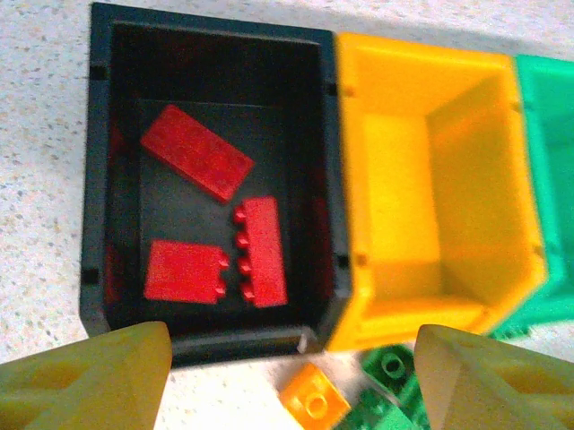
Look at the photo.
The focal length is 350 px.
<question>If you push the yellow bin at pixel x=447, y=253 toward the centre of the photo, on which side of it are you, right or left?</question>
<answer>Right</answer>
<question>If the robot shifts sideways to the camera's right, does it go away from or toward the yellow bin at pixel x=447, y=253?</question>
<answer>Toward</answer>
